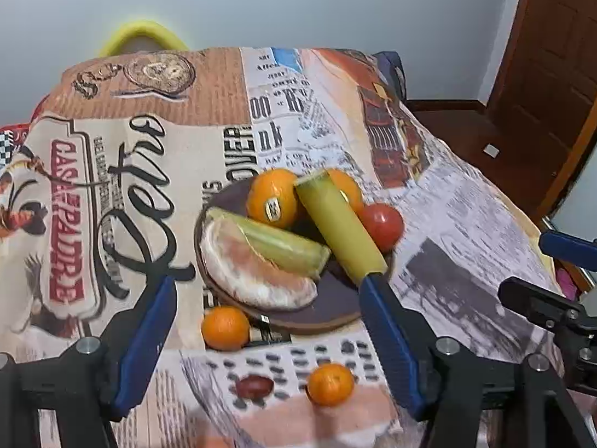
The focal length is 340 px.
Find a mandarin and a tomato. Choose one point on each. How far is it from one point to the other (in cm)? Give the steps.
Mandarin: at (330, 382), depth ≈ 20.4 cm
Tomato: at (381, 219), depth ≈ 30.1 cm
Difference across the image ≈ 12.2 cm
Depth difference = 30.1 - 20.4 = 9.7 cm
Total distance = sqrt(difference across the image^2 + depth difference^2) = sqrt(12.2^2 + 9.7^2) = 15.6 cm
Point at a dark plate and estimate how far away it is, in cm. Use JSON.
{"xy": [324, 312], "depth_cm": 26.4}
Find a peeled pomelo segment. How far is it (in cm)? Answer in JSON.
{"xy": [255, 269], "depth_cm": 26.7}
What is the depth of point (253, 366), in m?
0.24
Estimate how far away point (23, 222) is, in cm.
28.4
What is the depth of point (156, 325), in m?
0.09
